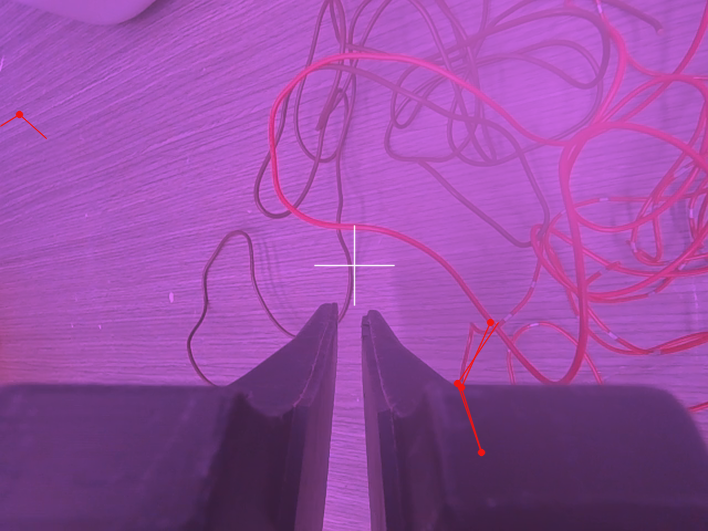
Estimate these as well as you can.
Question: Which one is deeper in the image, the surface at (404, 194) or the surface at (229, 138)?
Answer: the surface at (229, 138)

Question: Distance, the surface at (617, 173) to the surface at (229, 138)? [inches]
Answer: 7 inches

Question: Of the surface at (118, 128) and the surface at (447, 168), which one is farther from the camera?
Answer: the surface at (118, 128)

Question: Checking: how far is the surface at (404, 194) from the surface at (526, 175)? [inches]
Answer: 2 inches

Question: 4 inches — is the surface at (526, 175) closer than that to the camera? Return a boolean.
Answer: false

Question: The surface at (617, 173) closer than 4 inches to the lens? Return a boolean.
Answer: false

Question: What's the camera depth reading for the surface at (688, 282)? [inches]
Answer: 6 inches

